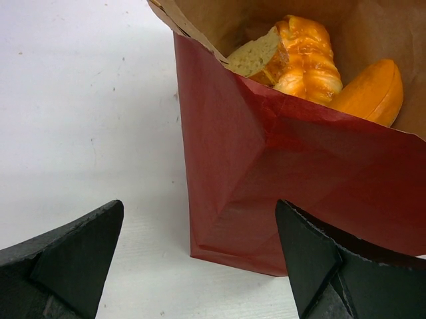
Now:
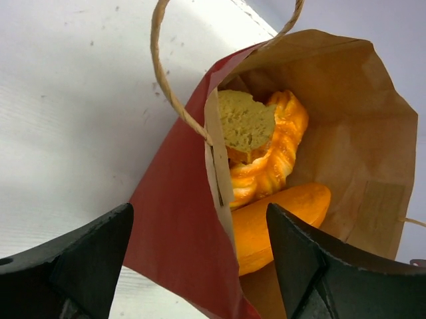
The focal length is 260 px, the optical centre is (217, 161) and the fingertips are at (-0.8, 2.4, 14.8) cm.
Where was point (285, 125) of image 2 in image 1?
[301, 43]
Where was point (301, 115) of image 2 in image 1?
[312, 26]
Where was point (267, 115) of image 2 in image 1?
[269, 38]
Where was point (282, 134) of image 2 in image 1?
[304, 54]
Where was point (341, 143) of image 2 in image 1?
[373, 15]
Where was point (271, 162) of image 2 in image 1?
[310, 85]
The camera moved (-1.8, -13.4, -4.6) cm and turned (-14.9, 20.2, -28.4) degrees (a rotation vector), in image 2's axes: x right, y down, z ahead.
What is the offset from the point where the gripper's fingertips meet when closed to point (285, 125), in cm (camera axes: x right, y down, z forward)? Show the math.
In image 1: (301, 43)
Lens distortion: small
Without the rotation = (301, 43) rotated by (14.9, -20.2, 28.4) degrees = (279, 5)
Shift in y = 5 − 125 = -120 px
Pixels from centre = 5 − 161 = -156 px
Depth = (focal length × move down − pixels from centre × move ahead) ÷ shift = (260 × (-13.4) − (-156) × (-4.6)) ÷ (-120) = (-3484 − 717.6) ÷ (-120) = -4201.6 ÷ (-120) = 35.0 cm
Right of the camera ≈ 9.3 cm
Down from the camera ≈ -4.8 cm
Offset = (right, down, depth) − fingertips = (9.3, -4.8, 35.0) − (-0.8, 2.4, 14.8) = (10.1, -7.2, 20.2) cm
Is that point where the fingertips would close? no
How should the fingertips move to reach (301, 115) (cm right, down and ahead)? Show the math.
In image 1: (312, 26)
Lens distortion: small
Without the rotation = (312, 26) rotated by (14.9, -20.2, 28.4) degrees = (297, -4)
Shift in y = -4 − 115 = -119 px
Pixels from centre = -4 − 161 = -165 px
Depth = (focal length × move down − pixels from centre × move ahead) ÷ shift = (260 × (-13.4) − (-165) × (-4.6)) ÷ (-119) = (-3484 − 759) ÷ (-119) = -4243 ÷ (-119) = 35.7 cm
Right of the camera = (x − centre x) × depth ÷ focal length = (301 − 217) × 35.7 ÷ 260 = 11.5 cm
Down from the camera = (y − centre y) × depth ÷ focal length = (115 − 161) × 35.7 ÷ 260 = -6.3 cm
Offset = (right, down, depth) − fingertips = (11.5, -6.3, 35.7) − (-0.8, 2.4, 14.8) = (12.3, -8.7, 20.9) cm
Is that point where the fingertips would close? no
